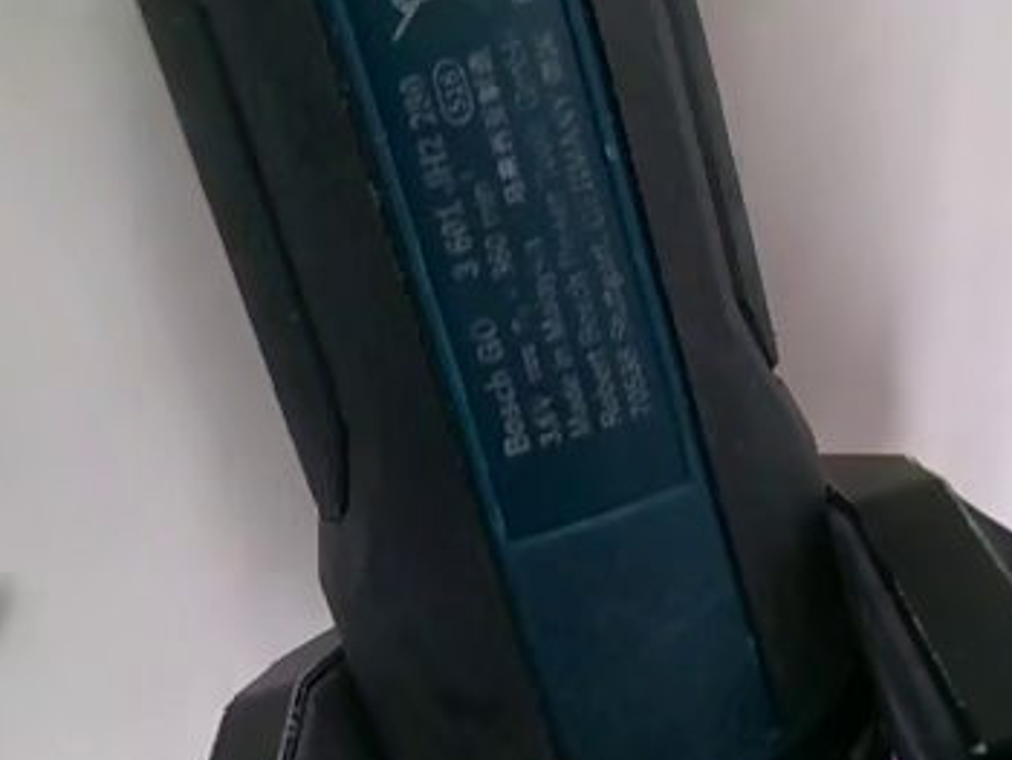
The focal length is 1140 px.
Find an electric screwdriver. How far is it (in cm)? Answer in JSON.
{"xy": [443, 91], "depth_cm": 6.3}
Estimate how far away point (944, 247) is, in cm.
9.9
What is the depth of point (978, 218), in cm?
9.8
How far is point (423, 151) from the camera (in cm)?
6.3
